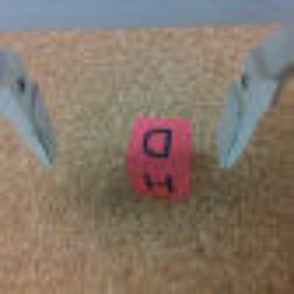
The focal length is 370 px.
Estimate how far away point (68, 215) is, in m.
0.23
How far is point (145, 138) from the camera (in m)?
0.21
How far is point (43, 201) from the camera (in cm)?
23.8
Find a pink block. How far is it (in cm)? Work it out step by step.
Pixel: (159, 159)
Opposite edges: (155, 193), (162, 119)
Span in the image = sqrt((162 - 155)^2 + (193 - 119)^2) = 74 px
Actual span ≈ 4.4 cm
Distance = focal length * actual span / span in the image = 370 * 4.4 / 74 = 22.0 cm
